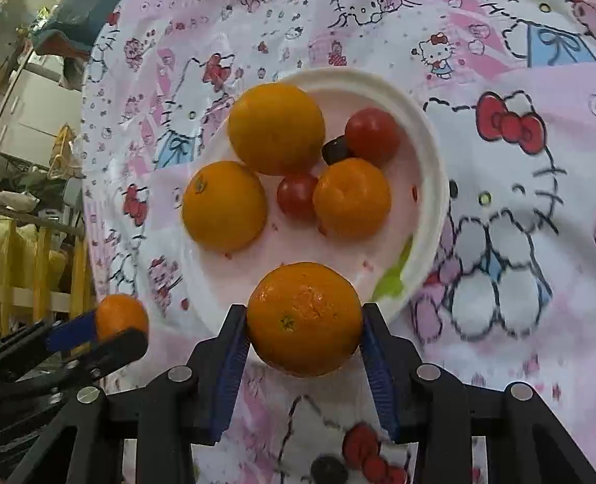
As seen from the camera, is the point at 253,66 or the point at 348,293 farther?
the point at 253,66

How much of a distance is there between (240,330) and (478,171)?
13.7 centimetres

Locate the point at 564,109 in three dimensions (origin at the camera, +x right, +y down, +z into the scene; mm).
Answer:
(141, -69, 115)

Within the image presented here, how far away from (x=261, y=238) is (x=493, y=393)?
0.186 meters

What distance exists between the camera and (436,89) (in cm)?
16.4

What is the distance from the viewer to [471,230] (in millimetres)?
143

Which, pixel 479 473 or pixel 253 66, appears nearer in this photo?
pixel 479 473

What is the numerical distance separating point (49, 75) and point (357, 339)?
281.9 centimetres

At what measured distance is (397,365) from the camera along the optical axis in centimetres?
8.0

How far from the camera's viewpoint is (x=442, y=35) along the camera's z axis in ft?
0.541

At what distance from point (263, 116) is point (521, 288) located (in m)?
0.170

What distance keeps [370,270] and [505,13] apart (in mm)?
198

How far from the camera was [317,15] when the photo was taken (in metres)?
0.216

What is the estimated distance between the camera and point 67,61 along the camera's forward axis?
0.550 metres

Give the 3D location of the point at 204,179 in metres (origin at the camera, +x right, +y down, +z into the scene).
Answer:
(-0.061, -0.040, 0.201)

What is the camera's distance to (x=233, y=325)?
0.332 ft

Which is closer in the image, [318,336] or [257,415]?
[318,336]

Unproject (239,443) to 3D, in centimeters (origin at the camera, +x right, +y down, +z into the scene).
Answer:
(-4.5, 15.3, 20.6)

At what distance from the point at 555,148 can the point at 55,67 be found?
2882 mm

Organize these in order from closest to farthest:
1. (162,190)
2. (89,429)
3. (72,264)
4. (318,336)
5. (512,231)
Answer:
(89,429)
(318,336)
(512,231)
(162,190)
(72,264)

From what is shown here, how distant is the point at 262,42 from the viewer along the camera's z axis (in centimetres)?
24.6

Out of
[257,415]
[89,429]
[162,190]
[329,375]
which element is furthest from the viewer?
[162,190]

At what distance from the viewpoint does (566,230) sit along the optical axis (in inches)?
4.41
